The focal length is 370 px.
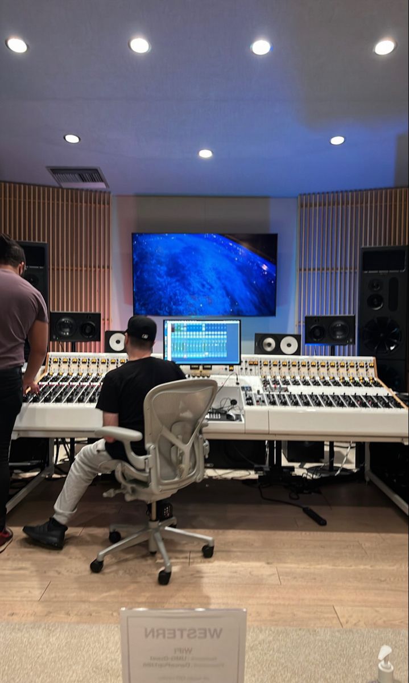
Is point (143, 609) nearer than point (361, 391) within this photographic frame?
Yes

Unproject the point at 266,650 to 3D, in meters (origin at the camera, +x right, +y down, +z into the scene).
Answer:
(0.17, 0.82, 0.99)

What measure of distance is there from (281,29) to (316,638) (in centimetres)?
148

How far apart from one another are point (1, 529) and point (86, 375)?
734 mm

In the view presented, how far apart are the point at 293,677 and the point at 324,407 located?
75cm

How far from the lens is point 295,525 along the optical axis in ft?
4.75

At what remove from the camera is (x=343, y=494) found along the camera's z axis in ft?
5.85

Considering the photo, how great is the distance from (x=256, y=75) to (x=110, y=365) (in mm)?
1347

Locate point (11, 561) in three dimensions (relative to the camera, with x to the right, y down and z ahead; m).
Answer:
(-0.58, 0.66, 1.12)

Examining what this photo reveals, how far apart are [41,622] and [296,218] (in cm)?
204

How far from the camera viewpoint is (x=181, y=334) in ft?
6.33

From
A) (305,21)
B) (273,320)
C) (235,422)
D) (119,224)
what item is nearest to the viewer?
(305,21)

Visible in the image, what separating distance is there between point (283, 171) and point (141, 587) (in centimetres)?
143

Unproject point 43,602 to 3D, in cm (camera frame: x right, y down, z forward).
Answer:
(-46, 75, 106)

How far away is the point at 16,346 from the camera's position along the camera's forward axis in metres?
1.13

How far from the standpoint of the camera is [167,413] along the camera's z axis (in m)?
1.44

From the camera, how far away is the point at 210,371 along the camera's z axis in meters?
1.99

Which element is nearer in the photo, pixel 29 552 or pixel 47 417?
pixel 29 552

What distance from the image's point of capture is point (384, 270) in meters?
1.78

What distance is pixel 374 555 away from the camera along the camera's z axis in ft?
3.03

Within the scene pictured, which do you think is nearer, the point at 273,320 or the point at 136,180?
the point at 136,180

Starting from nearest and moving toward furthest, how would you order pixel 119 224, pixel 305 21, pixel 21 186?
pixel 305 21, pixel 21 186, pixel 119 224

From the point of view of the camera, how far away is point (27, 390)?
4.56 feet
